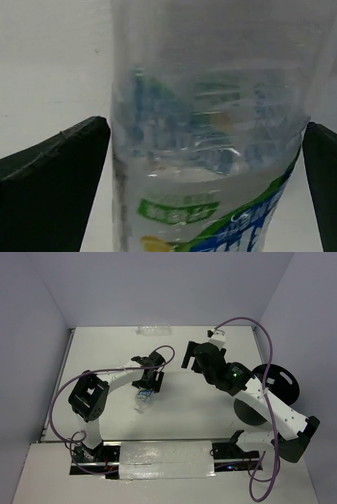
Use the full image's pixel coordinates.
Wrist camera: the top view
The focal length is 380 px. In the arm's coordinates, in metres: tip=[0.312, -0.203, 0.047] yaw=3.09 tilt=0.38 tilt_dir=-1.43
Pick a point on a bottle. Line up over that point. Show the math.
Bottle: at (220, 92)
Going straight down, the gripper lands at: (204, 126)
Offset right in the picture ≈ 0.007 m
Offset up in the picture ≈ 0.021 m
Picture right, in the arm's axes = (cos(yaw), sin(yaw)) = (cos(3.09), sin(3.09)) = (-0.999, 0.052)
Picture up, in the arm's axes = (-sin(yaw), cos(yaw)) = (-0.052, -0.999)
Move = offset right × picture right + offset up × picture up = 0.007 × (-0.999, 0.052) + 0.021 × (-0.052, -0.999) = (-0.008, -0.021) m
Goal = tip + move = (0.312, -0.203) + (-0.008, -0.021) = (0.304, -0.224) m
Distance to move = √((-0.008)² + (-0.021)²) = 0.022 m
Lined up before the move (within 0.02 m)? 0.022 ≥ 0.02, so no
